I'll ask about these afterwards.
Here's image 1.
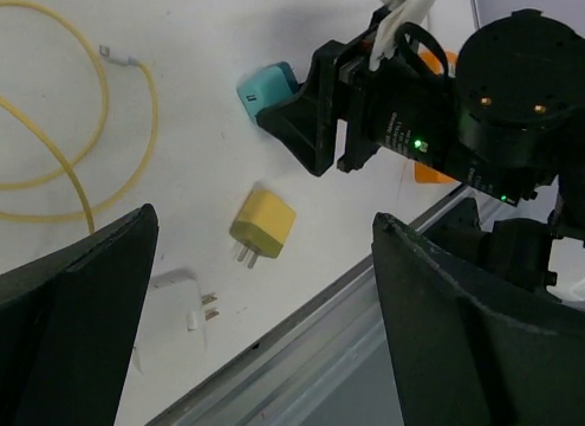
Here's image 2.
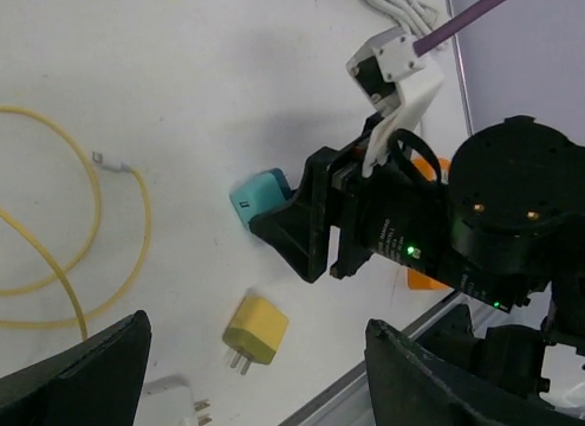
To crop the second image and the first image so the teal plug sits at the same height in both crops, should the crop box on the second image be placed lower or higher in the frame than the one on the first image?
lower
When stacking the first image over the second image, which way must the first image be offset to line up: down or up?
down
